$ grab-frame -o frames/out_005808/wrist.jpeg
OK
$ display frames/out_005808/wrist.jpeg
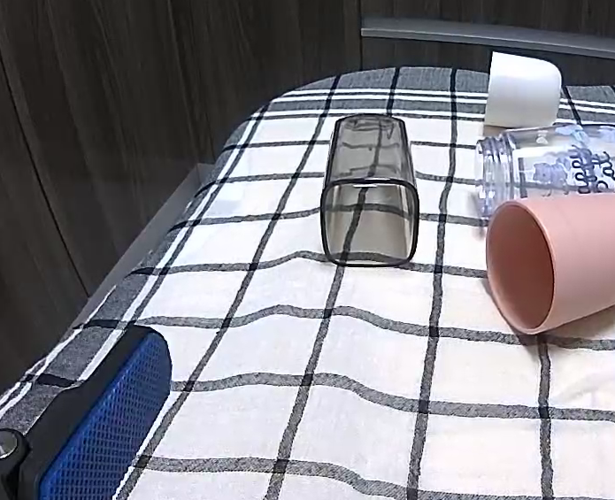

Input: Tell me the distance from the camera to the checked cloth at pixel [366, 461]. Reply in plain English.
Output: That's 24.1 centimeters.
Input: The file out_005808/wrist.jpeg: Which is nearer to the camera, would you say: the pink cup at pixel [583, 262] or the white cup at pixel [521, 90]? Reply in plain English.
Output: The pink cup sits closer.
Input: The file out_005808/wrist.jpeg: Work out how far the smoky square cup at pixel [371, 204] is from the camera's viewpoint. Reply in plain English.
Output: 38.3 centimeters, roughly.
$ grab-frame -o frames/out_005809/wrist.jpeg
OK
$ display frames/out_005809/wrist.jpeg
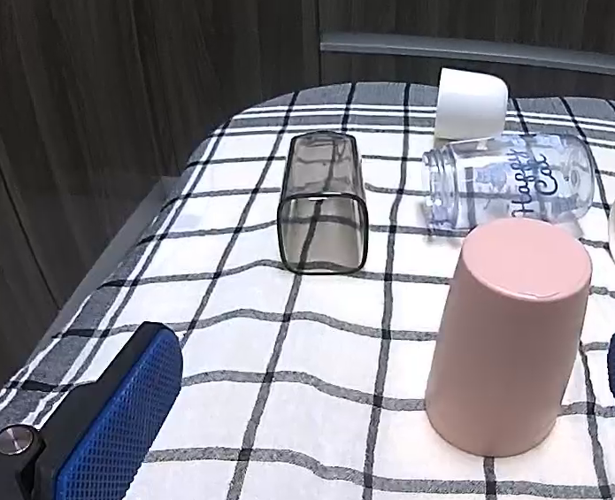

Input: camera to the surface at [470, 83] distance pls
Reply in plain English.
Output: Estimated at 46.3 centimeters.
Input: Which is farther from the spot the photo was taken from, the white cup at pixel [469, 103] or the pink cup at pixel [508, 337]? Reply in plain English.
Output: That would be the white cup.
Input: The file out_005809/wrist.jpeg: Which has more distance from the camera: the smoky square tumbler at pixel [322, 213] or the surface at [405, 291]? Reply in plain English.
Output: It would be the smoky square tumbler at pixel [322, 213].
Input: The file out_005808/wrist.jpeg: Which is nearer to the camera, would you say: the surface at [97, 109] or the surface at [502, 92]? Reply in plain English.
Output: It looks like the surface at [502, 92] is nearer.
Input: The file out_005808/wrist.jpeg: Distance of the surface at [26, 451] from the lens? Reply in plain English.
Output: The camera is 7.5 centimeters from the surface at [26, 451].
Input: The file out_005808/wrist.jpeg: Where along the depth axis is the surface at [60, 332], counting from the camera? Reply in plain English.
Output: Somewhere near 83.7 centimeters.
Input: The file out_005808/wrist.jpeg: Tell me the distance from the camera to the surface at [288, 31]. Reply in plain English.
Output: About 95.3 centimeters from the camera.
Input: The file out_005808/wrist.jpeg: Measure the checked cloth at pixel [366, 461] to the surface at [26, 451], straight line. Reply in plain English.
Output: Estimated: 19.2 centimeters.
